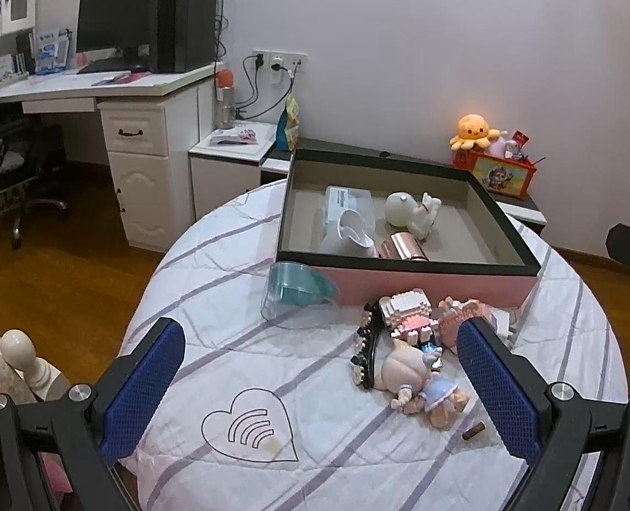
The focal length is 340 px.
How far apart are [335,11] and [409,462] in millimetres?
1464

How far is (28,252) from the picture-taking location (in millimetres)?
1215

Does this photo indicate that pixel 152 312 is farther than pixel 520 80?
No

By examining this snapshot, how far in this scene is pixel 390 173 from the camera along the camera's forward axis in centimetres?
48.5

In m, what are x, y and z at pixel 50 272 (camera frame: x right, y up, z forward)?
(-1.164, -0.106, 1.161)

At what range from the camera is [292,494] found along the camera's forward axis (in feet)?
0.60

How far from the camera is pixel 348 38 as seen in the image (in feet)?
3.89

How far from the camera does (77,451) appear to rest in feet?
0.15

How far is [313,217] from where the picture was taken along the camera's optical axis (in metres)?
0.43

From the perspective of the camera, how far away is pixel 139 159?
3.566 feet

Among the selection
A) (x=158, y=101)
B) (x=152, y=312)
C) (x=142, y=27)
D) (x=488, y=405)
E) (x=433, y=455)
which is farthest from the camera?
(x=142, y=27)

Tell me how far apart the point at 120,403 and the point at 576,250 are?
2.23 metres

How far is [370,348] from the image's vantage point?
0.909ft

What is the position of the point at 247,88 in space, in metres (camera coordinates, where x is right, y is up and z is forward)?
(-0.306, 0.746, 1.375)

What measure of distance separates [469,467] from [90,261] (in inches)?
60.44

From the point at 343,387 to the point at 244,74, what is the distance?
1450 mm

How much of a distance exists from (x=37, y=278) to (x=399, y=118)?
69.53 inches

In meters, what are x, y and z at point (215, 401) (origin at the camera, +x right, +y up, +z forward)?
(-0.074, -0.111, 0.229)

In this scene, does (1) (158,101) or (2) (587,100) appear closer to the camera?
(1) (158,101)

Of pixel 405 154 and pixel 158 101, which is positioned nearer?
pixel 158 101

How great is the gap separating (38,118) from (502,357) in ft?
6.52

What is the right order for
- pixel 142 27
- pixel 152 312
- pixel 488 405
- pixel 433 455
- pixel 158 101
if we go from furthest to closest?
pixel 142 27 > pixel 158 101 > pixel 152 312 > pixel 433 455 > pixel 488 405

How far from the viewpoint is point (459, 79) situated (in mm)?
1210
